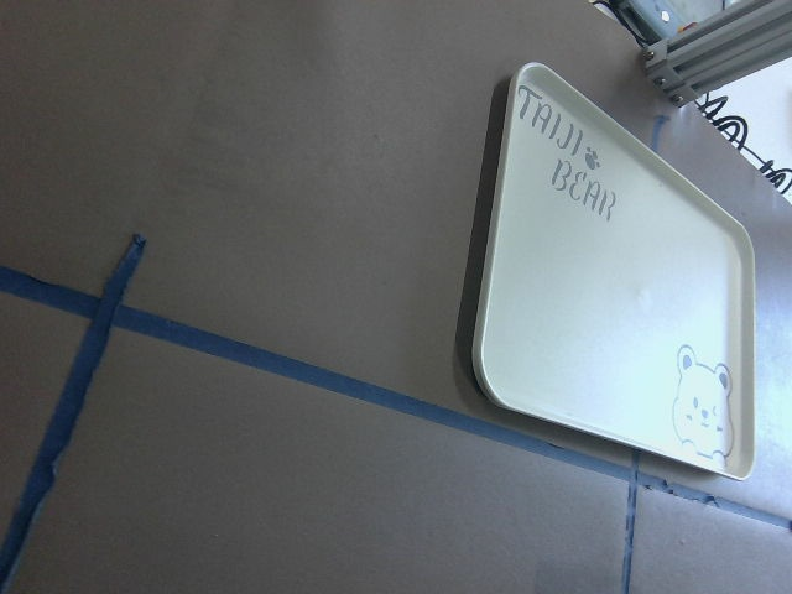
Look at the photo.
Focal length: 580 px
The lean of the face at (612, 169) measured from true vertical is 90°.
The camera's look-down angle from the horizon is 53°.
